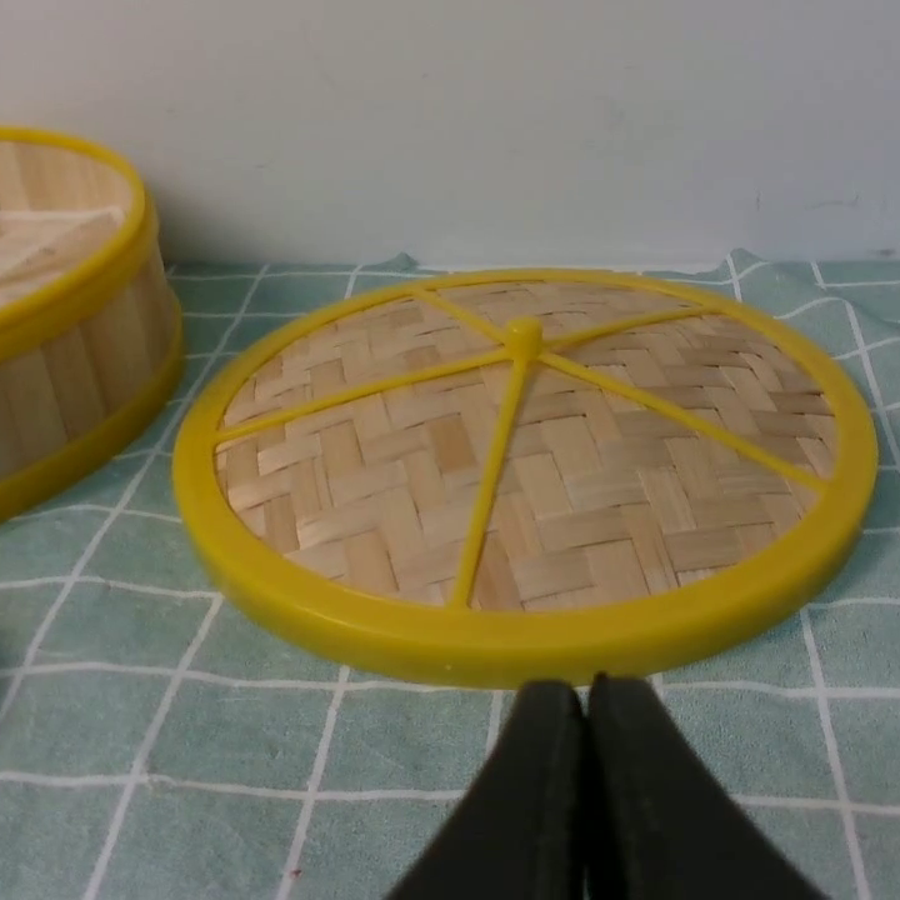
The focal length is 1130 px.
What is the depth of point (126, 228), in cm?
41.4
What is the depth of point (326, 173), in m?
0.54
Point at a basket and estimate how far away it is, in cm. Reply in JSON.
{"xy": [526, 470], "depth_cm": 35.3}
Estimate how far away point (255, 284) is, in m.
0.55
